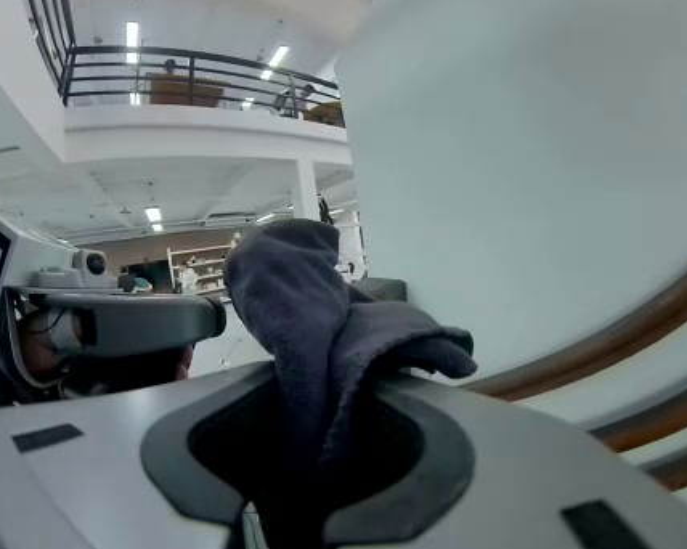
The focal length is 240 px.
> Measure how far the spot at (169, 109) and the spot at (398, 382) are from each other. (Unit: m) A rough figure will do.
2.6 meters
> Measure how far the spot at (170, 244) and the cloth seen at (305, 323) are from each other. (Unit: m) A rough figure will do.
5.4 meters
> Measure how far the spot at (228, 69) and the spot at (180, 341) are from each other. (Unit: m) A rough figure will do.
3.4 meters
> Measure how far the spot at (296, 164) and the spot at (207, 267) are from each other. (Unit: m) A rough figure will do.
3.3 meters
> What's the camera depth reading for the spot at (169, 109)? (Unit: m) A rough figure will do.
1.6 meters
> I need to know: is the spot at (296, 164) nearer the camera than the cloth seen at (305, 323) is? Yes or no?
no
